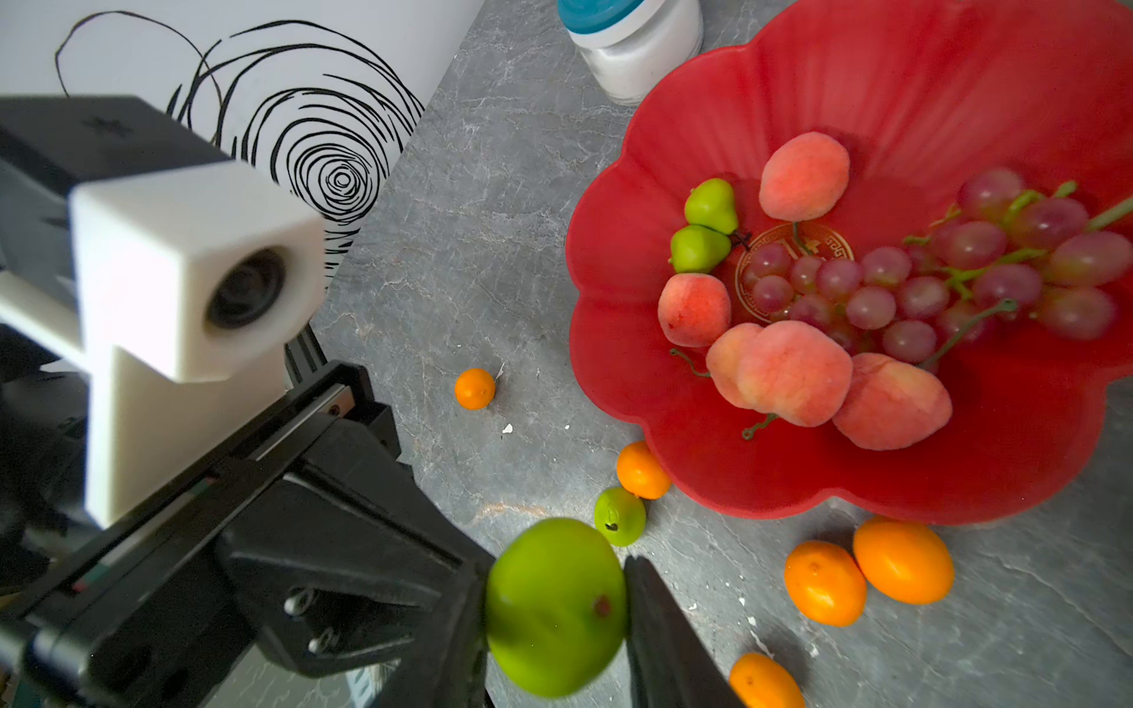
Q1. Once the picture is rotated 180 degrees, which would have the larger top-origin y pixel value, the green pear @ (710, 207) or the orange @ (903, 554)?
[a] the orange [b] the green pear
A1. [b]

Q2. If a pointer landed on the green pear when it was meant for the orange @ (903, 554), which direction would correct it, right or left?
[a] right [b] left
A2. [a]

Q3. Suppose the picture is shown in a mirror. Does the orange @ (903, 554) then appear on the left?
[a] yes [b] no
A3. [a]

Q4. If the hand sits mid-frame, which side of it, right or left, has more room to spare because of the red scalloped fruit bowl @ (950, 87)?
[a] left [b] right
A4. [a]

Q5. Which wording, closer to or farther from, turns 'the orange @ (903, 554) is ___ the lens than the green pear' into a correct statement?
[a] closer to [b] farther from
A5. [a]

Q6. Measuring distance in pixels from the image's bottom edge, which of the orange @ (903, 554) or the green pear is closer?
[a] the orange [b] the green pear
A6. [a]

